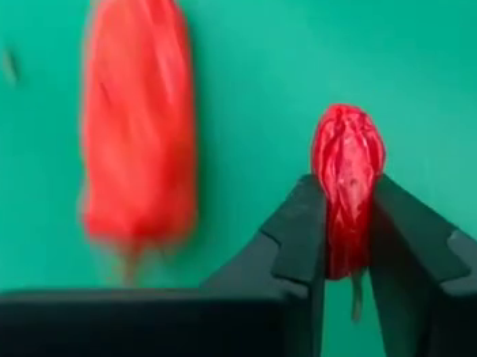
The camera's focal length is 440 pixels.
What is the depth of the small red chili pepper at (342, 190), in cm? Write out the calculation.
Actual size ≈ 4.1 cm
Edge pixels: (330, 278), (355, 106)
Size in pixels = sqrt((355 - 330)^2 + (278 - 106)^2) = 174 px
Depth = focal length * actual size / size in pixels = 440 * 4.1 / 174 = 10.4 cm
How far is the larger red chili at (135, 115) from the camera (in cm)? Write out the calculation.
Actual size ≈ 4.5 cm
Edge pixels: (82, 115), (195, 115)
Size in pixels = 195 - 82 = 113 px
Depth = focal length * actual size / size in pixels = 440 * 4.5 / 113 = 17.5 cm
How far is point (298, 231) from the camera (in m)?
0.07
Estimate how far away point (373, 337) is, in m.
0.16
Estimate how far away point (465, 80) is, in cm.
17.2
